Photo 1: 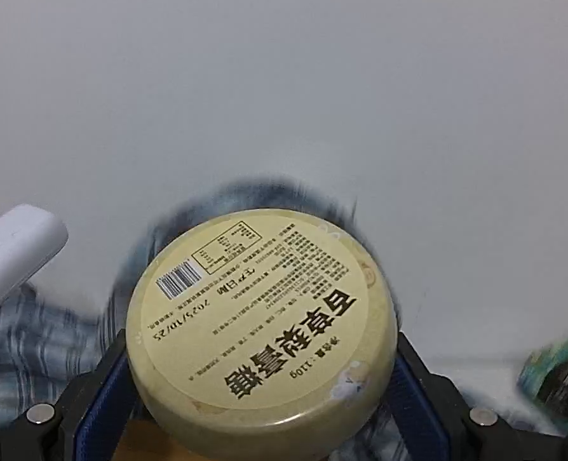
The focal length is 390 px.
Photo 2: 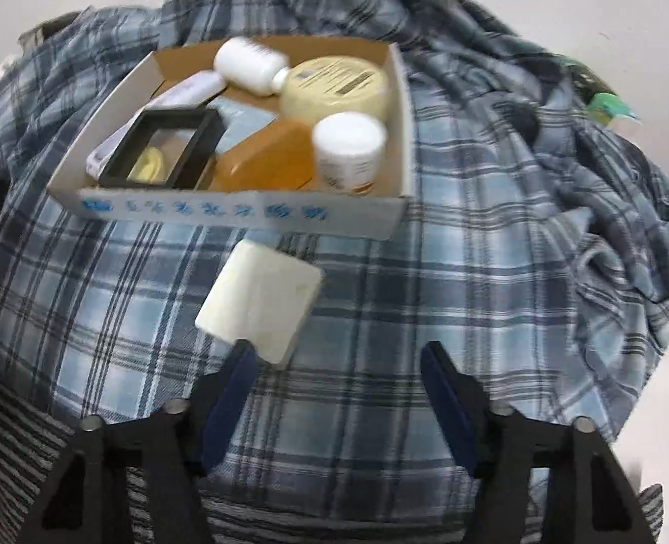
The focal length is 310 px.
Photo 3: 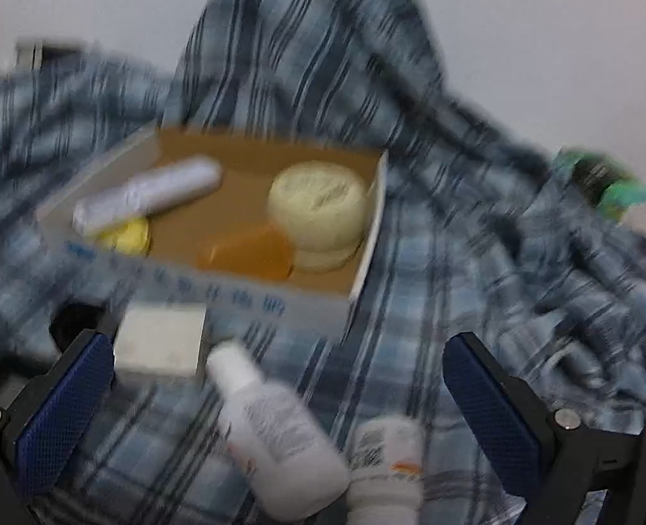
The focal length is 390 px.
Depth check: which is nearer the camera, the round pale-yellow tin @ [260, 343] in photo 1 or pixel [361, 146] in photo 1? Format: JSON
{"value": "round pale-yellow tin @ [260, 343] in photo 1"}
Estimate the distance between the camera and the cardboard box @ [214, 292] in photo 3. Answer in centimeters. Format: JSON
{"value_cm": 23}
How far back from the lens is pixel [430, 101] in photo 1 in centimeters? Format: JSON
{"value_cm": 37}
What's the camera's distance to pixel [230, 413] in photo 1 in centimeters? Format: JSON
{"value_cm": 8}
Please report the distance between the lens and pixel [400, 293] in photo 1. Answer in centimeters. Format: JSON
{"value_cm": 44}
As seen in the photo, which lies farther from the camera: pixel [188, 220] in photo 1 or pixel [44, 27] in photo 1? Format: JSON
{"value": "pixel [44, 27] in photo 1"}
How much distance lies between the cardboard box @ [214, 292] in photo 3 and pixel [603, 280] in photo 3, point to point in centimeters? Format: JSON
{"value_cm": 27}
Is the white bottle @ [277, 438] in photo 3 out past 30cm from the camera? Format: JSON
{"value": false}
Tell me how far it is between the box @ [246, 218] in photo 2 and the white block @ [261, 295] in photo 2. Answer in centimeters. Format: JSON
{"value_cm": 5}
